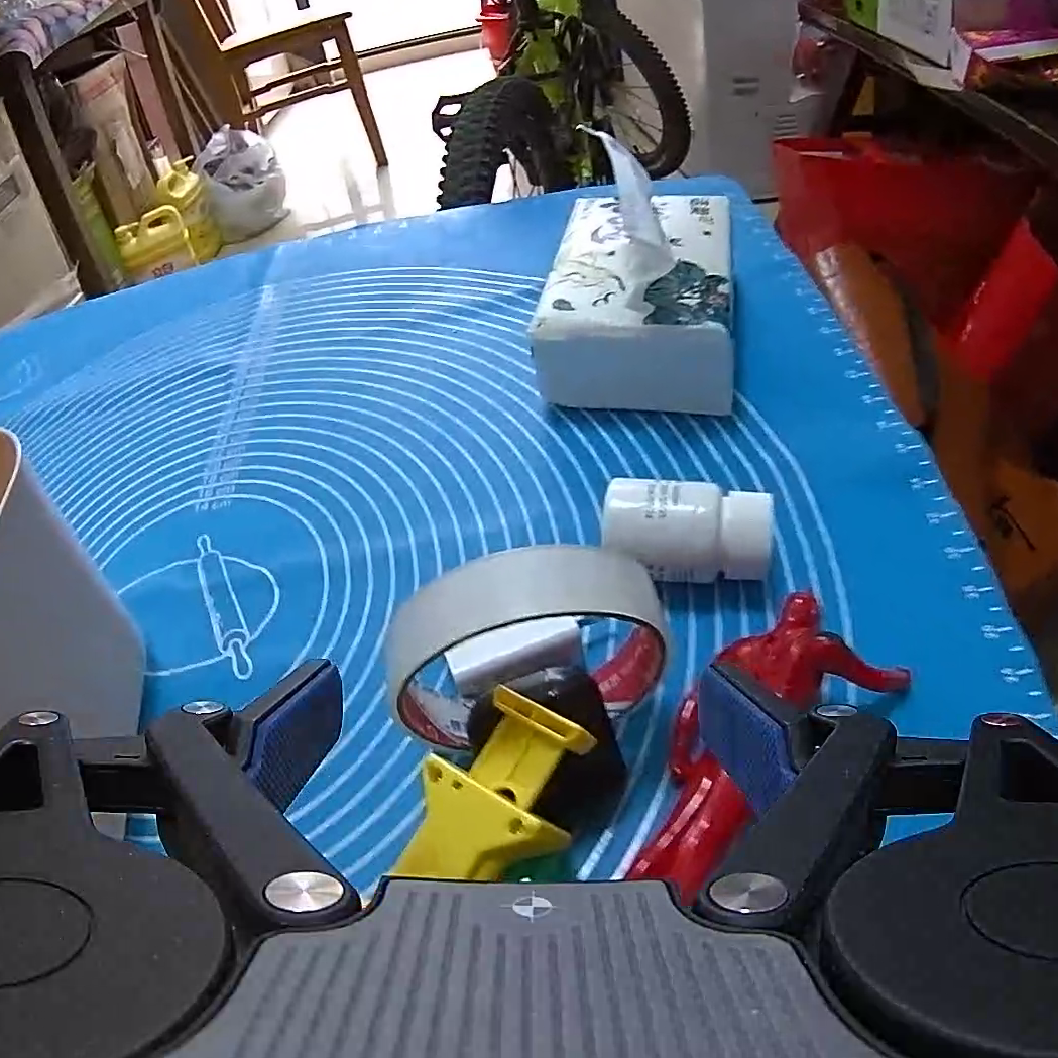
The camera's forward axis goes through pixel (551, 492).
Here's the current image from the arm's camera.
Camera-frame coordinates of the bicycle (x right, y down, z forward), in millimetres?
(51, -547, 840)
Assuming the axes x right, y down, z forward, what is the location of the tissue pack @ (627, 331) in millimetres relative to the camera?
(39, -73, 319)
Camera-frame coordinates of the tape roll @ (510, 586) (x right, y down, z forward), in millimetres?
(-7, 22, 192)
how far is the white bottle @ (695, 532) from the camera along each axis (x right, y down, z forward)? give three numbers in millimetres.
(56, 11, 264)
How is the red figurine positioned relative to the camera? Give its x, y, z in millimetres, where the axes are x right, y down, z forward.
(80, 50, 228)
